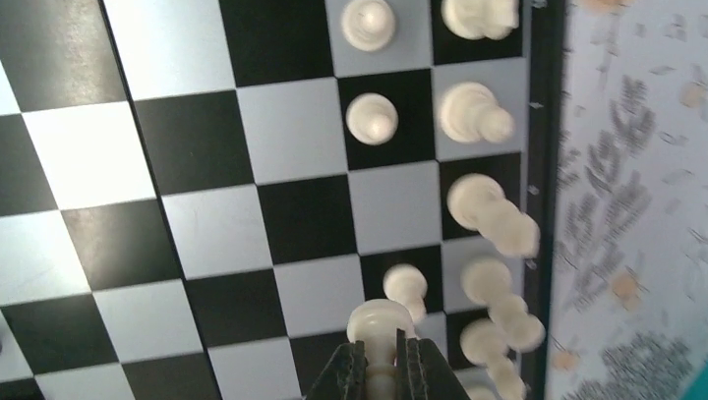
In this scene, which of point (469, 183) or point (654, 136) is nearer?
point (469, 183)

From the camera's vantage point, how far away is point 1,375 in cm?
16.5

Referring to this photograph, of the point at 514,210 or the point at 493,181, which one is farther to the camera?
the point at 493,181

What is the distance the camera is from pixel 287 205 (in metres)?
0.150

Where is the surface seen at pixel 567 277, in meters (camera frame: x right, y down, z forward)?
(0.099, 0.036, 0.187)

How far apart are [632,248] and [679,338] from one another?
2.62 inches

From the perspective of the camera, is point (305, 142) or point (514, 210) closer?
point (514, 210)

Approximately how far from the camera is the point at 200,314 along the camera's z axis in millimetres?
161

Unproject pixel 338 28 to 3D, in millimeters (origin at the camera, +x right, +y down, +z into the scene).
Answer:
(-4, -53, 133)

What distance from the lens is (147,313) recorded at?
6.28 inches

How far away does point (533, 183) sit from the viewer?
153 millimetres

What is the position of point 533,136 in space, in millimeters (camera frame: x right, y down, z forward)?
(64, -23, 147)

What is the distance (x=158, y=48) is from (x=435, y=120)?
3.51 inches

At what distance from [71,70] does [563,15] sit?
0.155 metres

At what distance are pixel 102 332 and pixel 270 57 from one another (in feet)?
0.391

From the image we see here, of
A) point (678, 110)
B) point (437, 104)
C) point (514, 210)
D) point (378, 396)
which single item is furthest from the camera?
point (678, 110)

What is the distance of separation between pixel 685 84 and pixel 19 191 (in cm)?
24.7

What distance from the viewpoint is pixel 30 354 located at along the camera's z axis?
0.162 m

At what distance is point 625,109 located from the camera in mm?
164

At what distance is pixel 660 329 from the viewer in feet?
0.660

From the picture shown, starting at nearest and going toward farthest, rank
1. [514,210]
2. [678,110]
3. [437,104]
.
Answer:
[514,210]
[437,104]
[678,110]

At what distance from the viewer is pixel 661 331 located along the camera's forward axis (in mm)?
202

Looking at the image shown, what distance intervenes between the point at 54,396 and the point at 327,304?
0.114m
